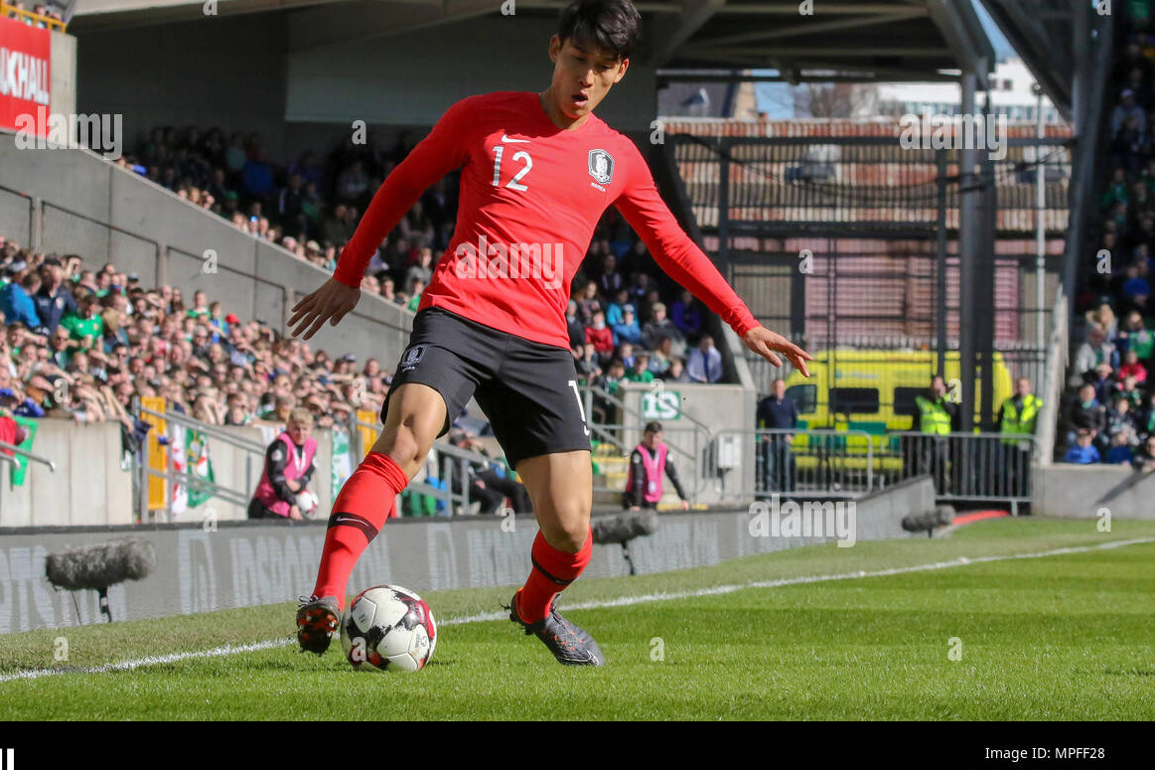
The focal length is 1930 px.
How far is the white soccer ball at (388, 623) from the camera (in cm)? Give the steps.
Edges: (339, 630), (437, 630)
Actual size ≈ 32.8 cm
Size in pixels = 437 − 339 = 98 px
Depth = focal length × actual size / size in pixels = 1930 × 32.8 / 98 = 646.0 cm
